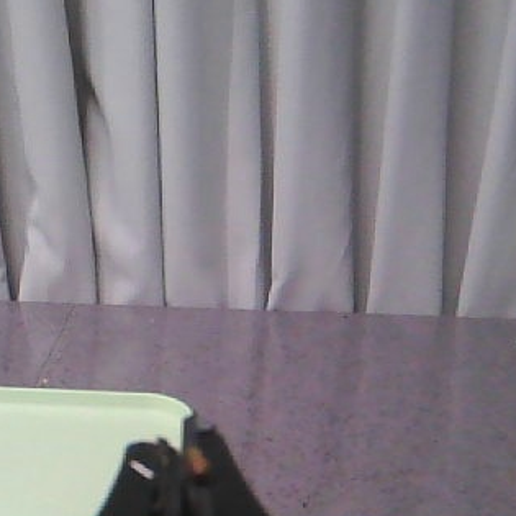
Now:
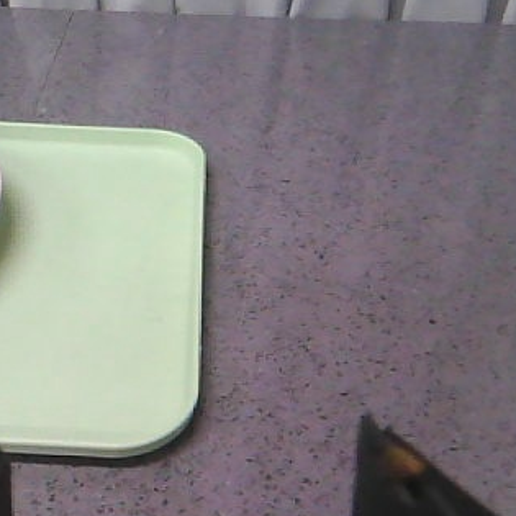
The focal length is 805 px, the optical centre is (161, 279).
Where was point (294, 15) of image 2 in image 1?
[270, 308]
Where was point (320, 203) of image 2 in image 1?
[301, 459]
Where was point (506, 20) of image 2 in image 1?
[460, 313]
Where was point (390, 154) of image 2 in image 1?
[364, 418]
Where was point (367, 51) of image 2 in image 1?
[338, 336]
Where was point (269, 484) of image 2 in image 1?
out of view
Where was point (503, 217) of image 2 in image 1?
[474, 472]
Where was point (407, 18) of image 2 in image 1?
[371, 311]
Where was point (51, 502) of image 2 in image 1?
out of view
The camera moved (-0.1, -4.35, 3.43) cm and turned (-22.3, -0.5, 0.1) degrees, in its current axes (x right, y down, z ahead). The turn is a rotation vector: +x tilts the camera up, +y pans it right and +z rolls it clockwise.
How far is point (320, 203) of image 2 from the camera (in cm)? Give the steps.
Same point in image 1: (301, 459)
Lens distortion: small
Without the rotation = (301, 459) rotated by (22.3, 0.5, -0.1) degrees = (307, 141)
Parallax in y = 141 - 203 = -62 px
Pixels from centre = 141 - 279 = -138 px
Depth = (focal length · move down - pixels from centre · move ahead) / parallax = (805 · (-4.35) - (-138) · 3.43) / (-62) = (-3501.75 - (-473.34)) / (-62) = -3028.41 / (-62) = 48.8 cm
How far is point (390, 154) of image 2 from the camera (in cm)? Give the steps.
Same point in image 1: (364, 418)
Lens distortion: small
Without the rotation = (364, 418) rotated by (22.3, 0.5, -0.1) degrees = (373, 100)
Parallax in y = 100 - 154 = -54 px
Pixels from centre = 100 - 279 = -179 px
Depth = (focal length · move down - pixels from centre · move ahead) / parallax = (805 · (-4.35) - (-179) · 3.43) / (-54) = (-3501.75 - (-613.97)) / (-54) = -2887.78 / (-54) = 53.5 cm
